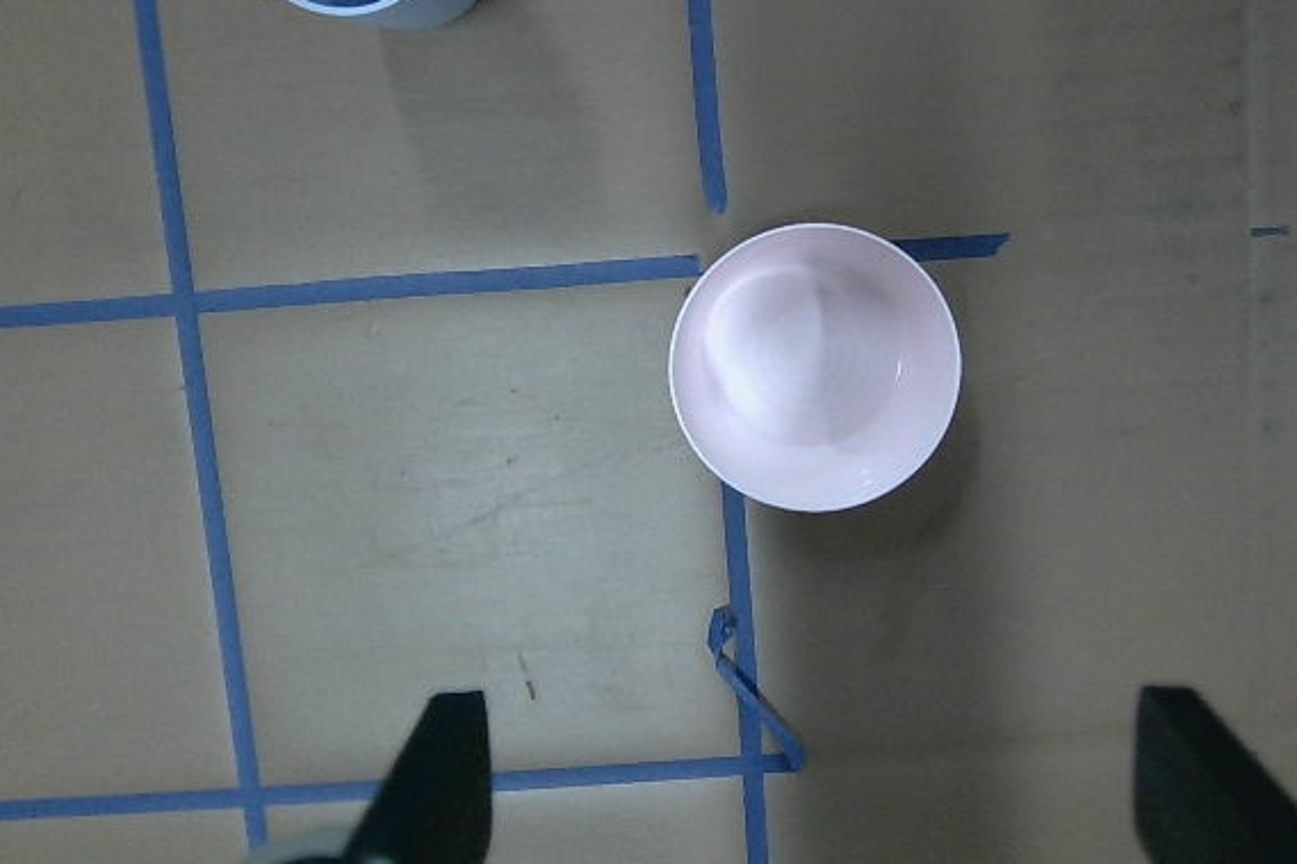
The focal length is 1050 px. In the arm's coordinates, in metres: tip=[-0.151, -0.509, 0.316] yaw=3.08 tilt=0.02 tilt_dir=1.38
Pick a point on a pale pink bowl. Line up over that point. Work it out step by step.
Pale pink bowl: at (817, 370)
Spot straight below the gripper: (765, 361)
Error right in the picture ≈ 0.022 m
Error up in the picture ≈ -0.005 m
Picture right, in the arm's axes = (cos(yaw), sin(yaw)) = (cos(3.08), sin(3.08)) = (-0.998, 0.062)
Picture up, in the arm's axes = (-sin(yaw), cos(yaw)) = (-0.062, -0.998)
Move = error right · picture right + error up · picture up = 0.022 · (-0.998, 0.062) + (-0.005) · (-0.062, -0.998) = (-0.022, 0.006) m
Target = tip + move = (-0.151, -0.509) + (-0.022, 0.006) = (-0.173, -0.503) m
Length of the move = √((-0.022)² + 0.006²) = 0.023 m
Lined up already (within 0.02 m)? 0.023 ≥ 0.02, so no
